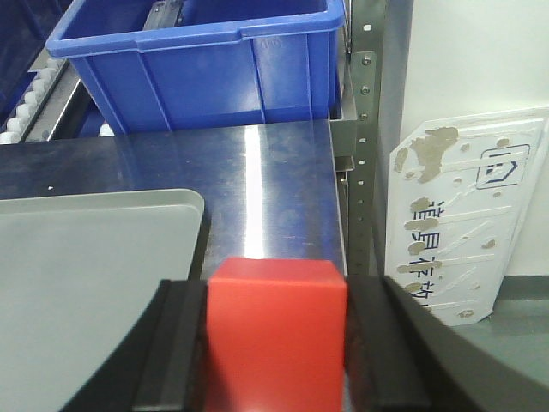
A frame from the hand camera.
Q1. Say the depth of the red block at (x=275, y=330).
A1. 100 mm

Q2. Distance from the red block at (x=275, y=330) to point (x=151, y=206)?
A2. 392 mm

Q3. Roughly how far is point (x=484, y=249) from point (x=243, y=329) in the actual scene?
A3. 1060 mm

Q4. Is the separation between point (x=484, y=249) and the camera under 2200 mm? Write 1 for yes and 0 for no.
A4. 1

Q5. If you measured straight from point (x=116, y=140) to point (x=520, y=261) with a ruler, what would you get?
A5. 1018 mm

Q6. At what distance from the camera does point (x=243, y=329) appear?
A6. 100 mm

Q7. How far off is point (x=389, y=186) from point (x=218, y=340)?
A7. 830 mm

